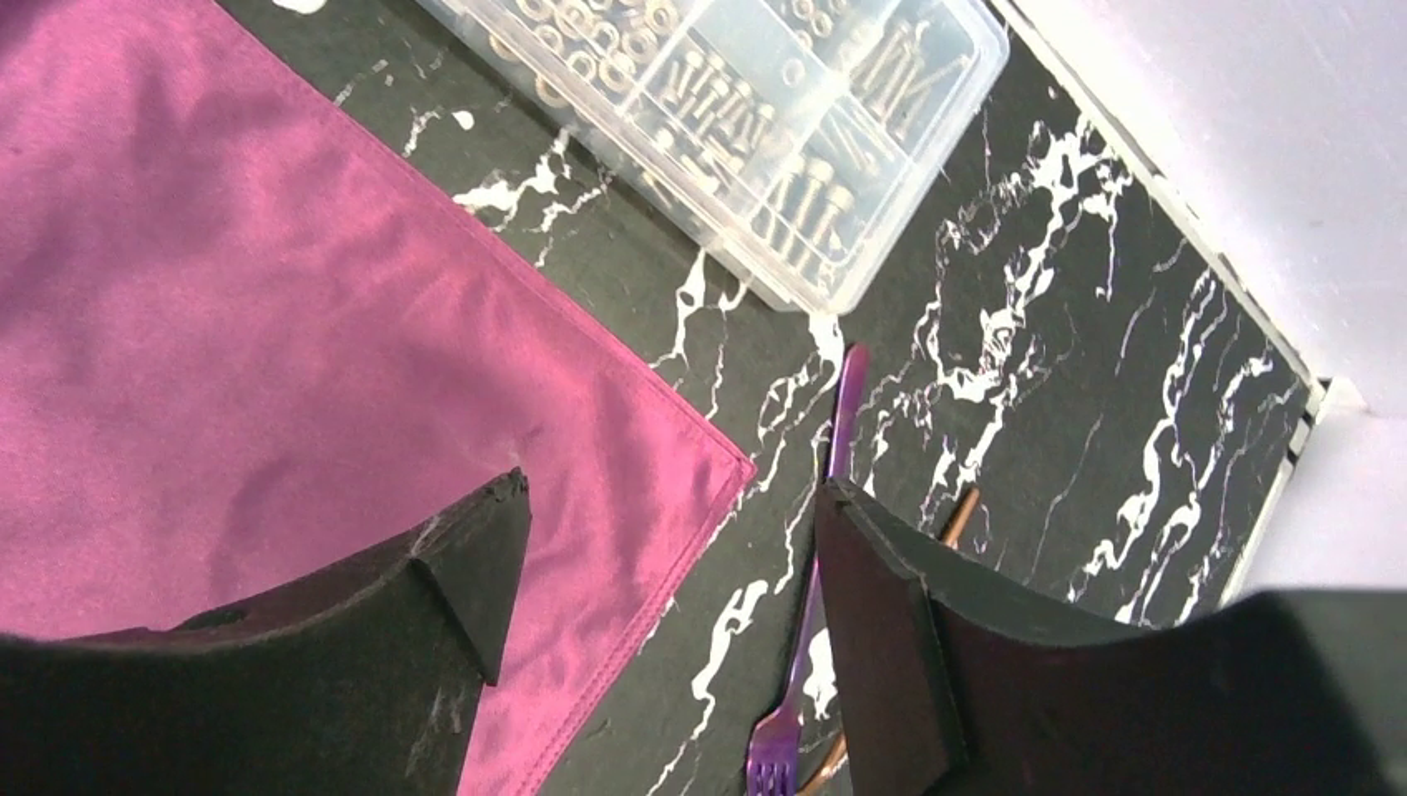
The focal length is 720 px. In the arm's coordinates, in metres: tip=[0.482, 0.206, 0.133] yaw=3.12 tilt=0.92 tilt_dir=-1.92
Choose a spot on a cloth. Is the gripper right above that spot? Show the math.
Cloth: pixel (296, 357)
Where the gripper would land: (552, 450)
Gap right in the picture ≈ -0.079 m
Gap up in the picture ≈ 0.032 m
Picture right, in the arm's axes = (cos(yaw), sin(yaw)) = (cos(3.12), sin(3.12)) = (-1.000, 0.022)
Picture up, in the arm's axes = (-sin(yaw), cos(yaw)) = (-0.022, -1.000)
Move = gap right × picture right + gap up × picture up = -0.079 × (-1.000, 0.022) + 0.032 × (-0.022, -1.000) = (0.078, -0.034) m
Target = tip + move = (0.482, 0.206) + (0.078, -0.034) = (0.560, 0.172) m
Distance to move = √(0.078² + (-0.034)²) = 0.085 m
Lined up (within 0.02 m)? 0.085 ≥ 0.02, so no
